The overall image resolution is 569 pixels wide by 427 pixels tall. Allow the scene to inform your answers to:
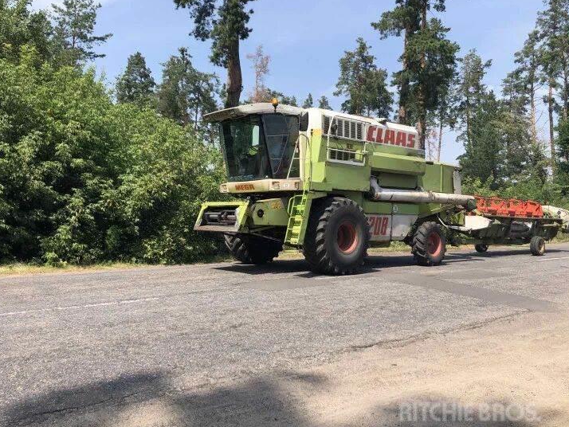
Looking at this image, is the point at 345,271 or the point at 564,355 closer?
the point at 564,355

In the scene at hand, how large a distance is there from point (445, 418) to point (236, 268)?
8425mm

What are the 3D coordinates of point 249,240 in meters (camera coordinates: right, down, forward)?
(-0.86, 0.68, 12.27)

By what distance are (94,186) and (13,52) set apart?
8.28m

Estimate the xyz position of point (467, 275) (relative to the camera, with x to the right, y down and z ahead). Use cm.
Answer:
(400, 135, 1100)

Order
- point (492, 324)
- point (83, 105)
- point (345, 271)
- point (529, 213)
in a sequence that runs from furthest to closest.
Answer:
point (529, 213) > point (83, 105) > point (345, 271) > point (492, 324)

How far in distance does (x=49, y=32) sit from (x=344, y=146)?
65.5ft

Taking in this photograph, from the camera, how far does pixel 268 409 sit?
3.68 meters

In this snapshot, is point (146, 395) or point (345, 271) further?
point (345, 271)

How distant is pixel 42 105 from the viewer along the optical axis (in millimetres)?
12825

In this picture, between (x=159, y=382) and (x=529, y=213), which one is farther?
(x=529, y=213)

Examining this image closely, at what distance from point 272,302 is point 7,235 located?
7.72 m

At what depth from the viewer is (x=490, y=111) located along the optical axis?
60638 millimetres

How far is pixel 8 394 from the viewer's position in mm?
3703

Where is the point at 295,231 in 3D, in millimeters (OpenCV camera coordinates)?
(220, 370, 10276)

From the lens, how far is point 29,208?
12.0m

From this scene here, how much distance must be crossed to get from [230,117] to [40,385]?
8.01m

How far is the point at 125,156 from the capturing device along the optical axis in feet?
45.0

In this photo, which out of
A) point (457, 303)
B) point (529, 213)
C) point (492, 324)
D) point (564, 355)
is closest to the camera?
point (564, 355)

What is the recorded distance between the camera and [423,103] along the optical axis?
28.7 meters

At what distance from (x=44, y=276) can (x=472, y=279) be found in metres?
8.70

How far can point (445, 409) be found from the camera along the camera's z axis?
3.81 m

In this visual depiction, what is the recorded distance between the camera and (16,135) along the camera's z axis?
39.4ft
